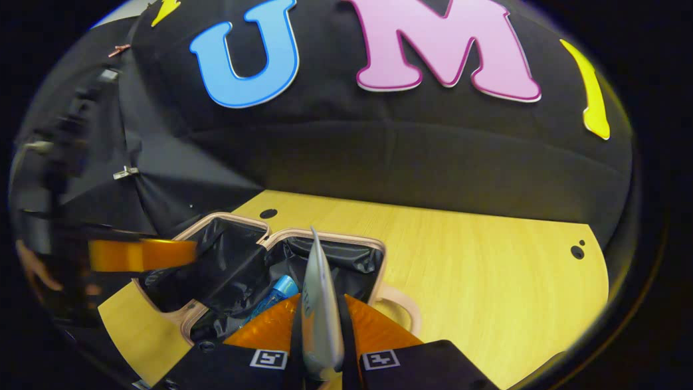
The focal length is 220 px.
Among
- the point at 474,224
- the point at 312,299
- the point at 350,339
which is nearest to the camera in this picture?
the point at 350,339

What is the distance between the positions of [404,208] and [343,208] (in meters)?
0.17

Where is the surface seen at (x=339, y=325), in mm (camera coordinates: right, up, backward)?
(-1, -72, -85)

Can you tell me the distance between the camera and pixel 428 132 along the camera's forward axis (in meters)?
0.40

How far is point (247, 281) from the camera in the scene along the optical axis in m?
0.30

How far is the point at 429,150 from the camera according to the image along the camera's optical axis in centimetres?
42.5

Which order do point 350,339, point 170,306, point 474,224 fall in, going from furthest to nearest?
point 474,224, point 170,306, point 350,339

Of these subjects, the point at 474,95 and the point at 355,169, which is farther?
the point at 355,169

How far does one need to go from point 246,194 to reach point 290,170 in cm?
21.7

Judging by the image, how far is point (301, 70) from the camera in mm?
377

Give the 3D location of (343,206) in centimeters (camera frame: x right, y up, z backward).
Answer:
(-0.7, -3.6, -59.9)

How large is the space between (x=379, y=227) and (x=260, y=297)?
317mm

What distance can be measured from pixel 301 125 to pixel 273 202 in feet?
1.04

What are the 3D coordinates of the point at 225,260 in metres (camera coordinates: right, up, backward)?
(-0.225, -0.139, -0.336)

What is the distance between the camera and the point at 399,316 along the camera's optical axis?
0.28m

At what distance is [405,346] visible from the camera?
0.07m

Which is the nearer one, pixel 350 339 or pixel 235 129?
pixel 350 339

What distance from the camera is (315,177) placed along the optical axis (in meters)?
0.59

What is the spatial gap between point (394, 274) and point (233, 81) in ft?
2.04

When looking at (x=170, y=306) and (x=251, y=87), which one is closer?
(x=170, y=306)

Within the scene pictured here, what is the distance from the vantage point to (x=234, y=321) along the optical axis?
0.26 metres

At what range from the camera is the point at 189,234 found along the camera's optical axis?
397 millimetres

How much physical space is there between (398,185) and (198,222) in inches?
20.14
